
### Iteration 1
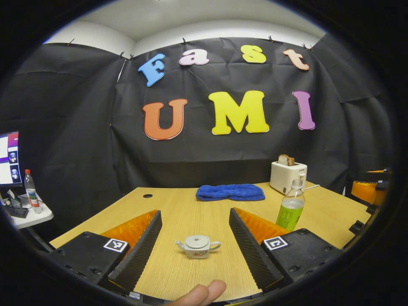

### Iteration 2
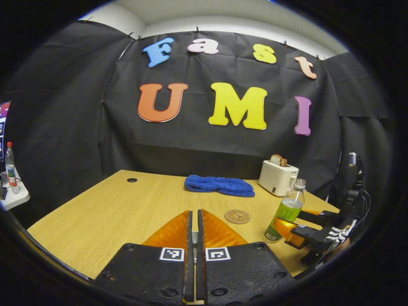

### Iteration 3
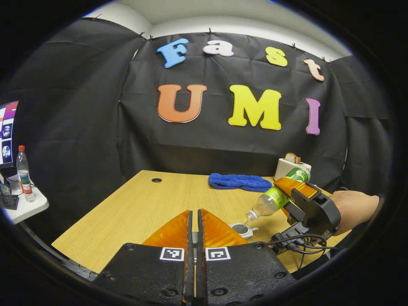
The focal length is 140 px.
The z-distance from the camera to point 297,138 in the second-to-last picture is 710 millimeters.
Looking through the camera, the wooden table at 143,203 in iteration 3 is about 407 millimeters away.
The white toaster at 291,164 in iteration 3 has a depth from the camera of 611 millimeters.
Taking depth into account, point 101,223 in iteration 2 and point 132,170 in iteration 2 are 570 millimeters apart.
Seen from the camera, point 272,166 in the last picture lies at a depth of 777 millimeters.
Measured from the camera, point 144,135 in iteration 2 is 733 millimeters away.
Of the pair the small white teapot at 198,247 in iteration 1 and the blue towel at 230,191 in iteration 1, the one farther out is the blue towel.
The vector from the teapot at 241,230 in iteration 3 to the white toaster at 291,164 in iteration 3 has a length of 531 millimeters.
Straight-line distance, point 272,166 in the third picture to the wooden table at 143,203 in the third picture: 751 millimeters.
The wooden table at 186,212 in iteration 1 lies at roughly 485 millimeters from the camera.
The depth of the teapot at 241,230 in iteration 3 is 254 millimeters.
